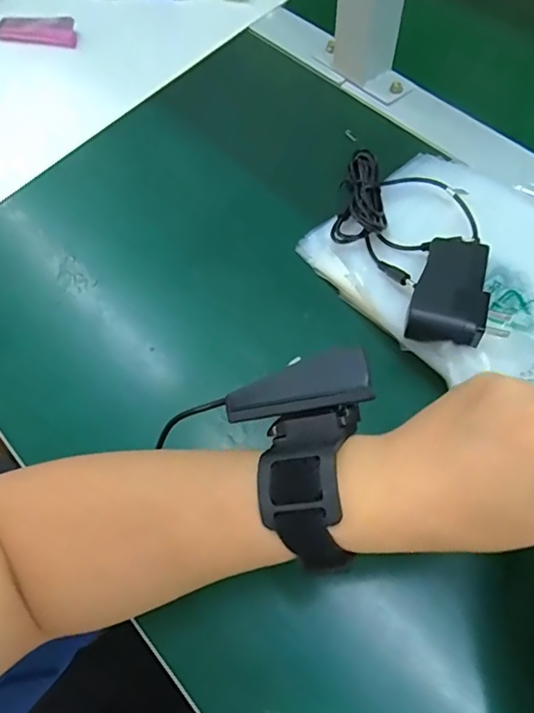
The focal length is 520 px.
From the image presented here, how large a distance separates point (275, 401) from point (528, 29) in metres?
0.764

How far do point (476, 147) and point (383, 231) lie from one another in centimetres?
13.0

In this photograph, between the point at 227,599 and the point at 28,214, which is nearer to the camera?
the point at 227,599

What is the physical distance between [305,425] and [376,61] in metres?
0.387

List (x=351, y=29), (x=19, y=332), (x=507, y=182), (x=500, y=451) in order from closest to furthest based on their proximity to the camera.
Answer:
(x=500, y=451), (x=507, y=182), (x=351, y=29), (x=19, y=332)

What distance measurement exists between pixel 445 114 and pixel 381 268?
194 mm

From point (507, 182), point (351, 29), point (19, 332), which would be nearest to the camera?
point (507, 182)

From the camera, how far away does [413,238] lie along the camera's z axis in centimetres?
37.7

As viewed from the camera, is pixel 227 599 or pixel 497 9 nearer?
pixel 227 599

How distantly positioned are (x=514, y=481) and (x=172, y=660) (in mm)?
204

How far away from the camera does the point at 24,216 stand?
44.1 centimetres

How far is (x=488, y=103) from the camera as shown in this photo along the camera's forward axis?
767mm

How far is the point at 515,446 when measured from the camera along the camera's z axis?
0.181m

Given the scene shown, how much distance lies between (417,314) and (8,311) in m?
0.369

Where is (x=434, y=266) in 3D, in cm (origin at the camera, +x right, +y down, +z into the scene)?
(10.7, -5.8, 32.8)

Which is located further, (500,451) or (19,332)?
(19,332)

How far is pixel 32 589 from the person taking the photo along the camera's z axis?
0.786 feet

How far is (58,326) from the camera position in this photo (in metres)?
0.519

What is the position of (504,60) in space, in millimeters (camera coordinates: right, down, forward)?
(342, -426, 740)

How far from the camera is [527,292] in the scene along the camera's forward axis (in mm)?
344

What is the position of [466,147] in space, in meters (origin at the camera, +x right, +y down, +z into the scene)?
(0.166, -0.173, 0.425)

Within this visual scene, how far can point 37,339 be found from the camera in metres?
0.511

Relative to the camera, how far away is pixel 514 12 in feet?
2.330
